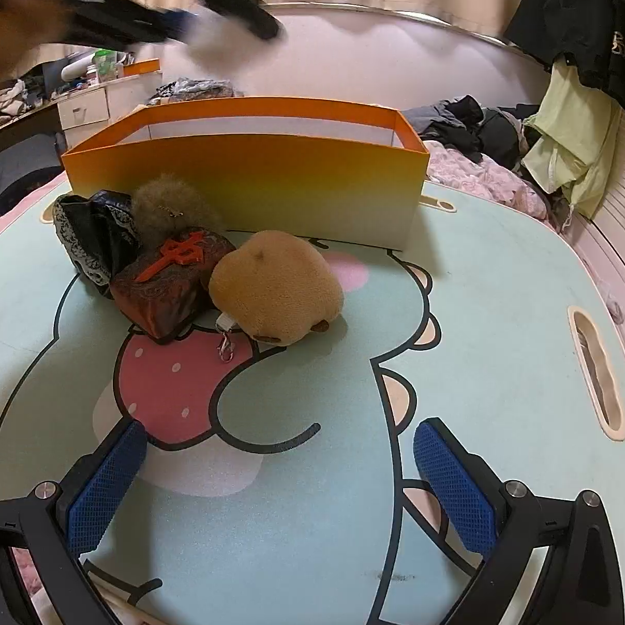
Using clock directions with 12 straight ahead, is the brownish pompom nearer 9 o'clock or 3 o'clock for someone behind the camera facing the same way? 9 o'clock
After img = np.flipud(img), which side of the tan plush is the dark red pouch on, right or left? left
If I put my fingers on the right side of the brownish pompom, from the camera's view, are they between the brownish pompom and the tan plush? yes
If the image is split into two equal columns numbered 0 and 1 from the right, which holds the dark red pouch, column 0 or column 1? column 1
